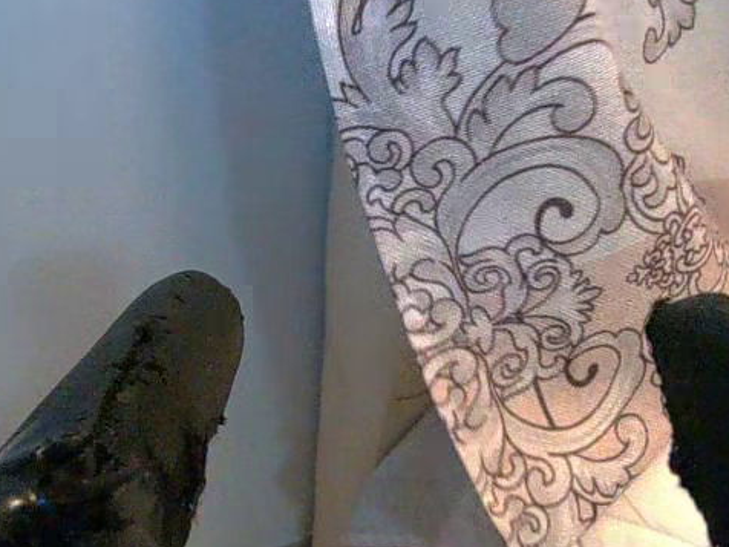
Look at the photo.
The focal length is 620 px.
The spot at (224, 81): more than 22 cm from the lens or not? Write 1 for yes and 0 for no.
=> 1
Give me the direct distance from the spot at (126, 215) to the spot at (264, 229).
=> Somewhere around 9.9 cm.
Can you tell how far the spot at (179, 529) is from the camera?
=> I'd say 7.7 cm.
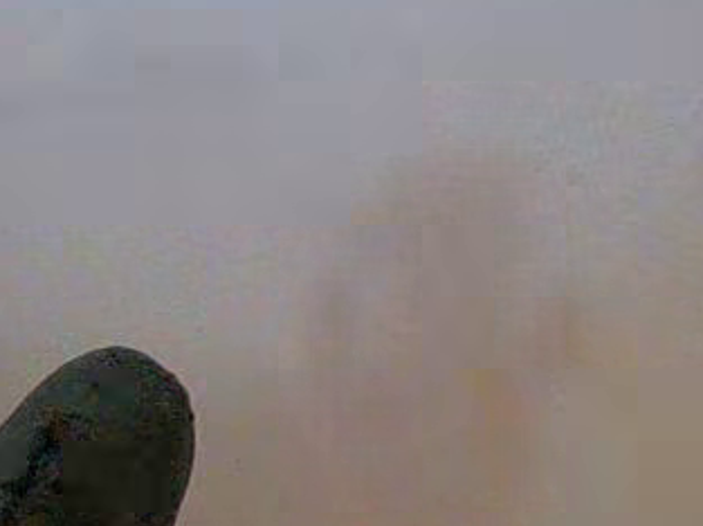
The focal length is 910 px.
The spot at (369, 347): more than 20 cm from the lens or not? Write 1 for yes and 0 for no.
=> 1
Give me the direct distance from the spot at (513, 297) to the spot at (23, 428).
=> Somewhere around 29.6 cm.
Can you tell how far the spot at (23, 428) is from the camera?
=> I'd say 7.9 cm.
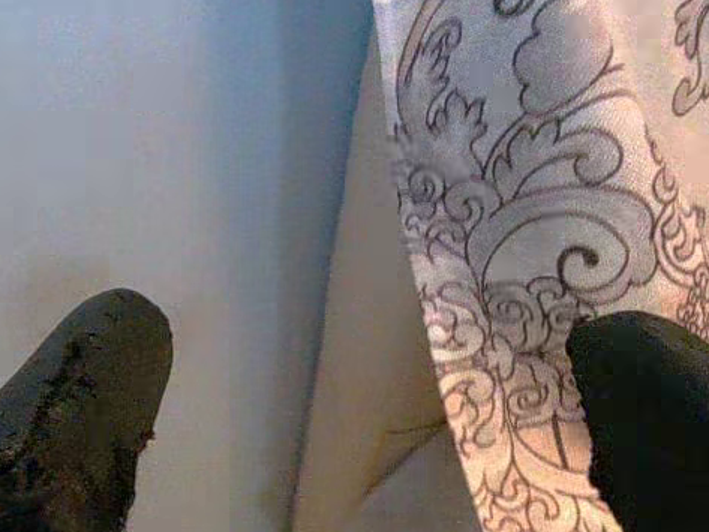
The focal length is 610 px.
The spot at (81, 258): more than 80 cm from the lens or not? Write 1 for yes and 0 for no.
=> 0
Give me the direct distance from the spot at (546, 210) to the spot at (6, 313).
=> Somewhere around 40.7 cm.
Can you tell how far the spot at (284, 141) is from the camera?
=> I'd say 43.2 cm.
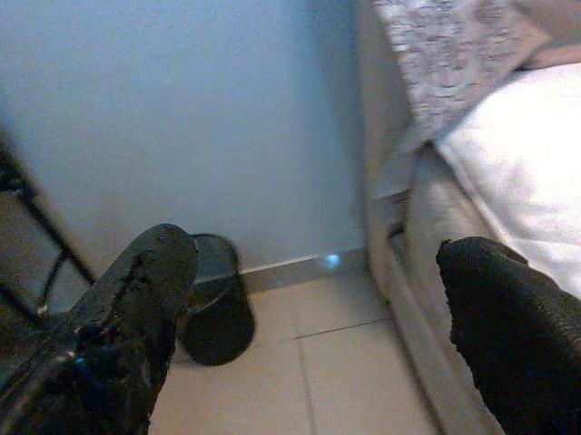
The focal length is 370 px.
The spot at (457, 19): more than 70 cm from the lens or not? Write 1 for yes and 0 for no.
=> 0
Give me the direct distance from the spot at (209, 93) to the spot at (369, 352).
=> Somewhere around 67.6 cm.
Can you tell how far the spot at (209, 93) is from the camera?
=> I'd say 73.9 cm.
